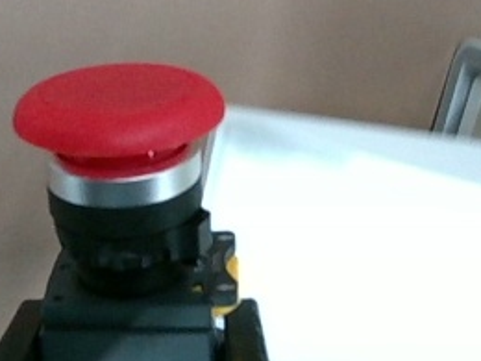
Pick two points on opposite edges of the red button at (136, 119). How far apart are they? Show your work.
True size ≈ 3.9 cm
Opposite edges: (13, 119), (221, 119)
Size in the image = 221 − 13 = 208 px
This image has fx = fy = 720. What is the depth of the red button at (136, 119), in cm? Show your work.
Depth = focal length × true size ÷ size in the image = 720 × 3.9 ÷ 208 = 13.5 cm
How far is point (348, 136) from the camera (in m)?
0.21
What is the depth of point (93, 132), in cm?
12.6
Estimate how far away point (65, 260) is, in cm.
15.2
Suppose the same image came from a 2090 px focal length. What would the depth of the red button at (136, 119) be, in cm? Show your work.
Depth = focal length × true size ÷ size in the image = 2090 × 3.9 ÷ 208 = 39.2 cm
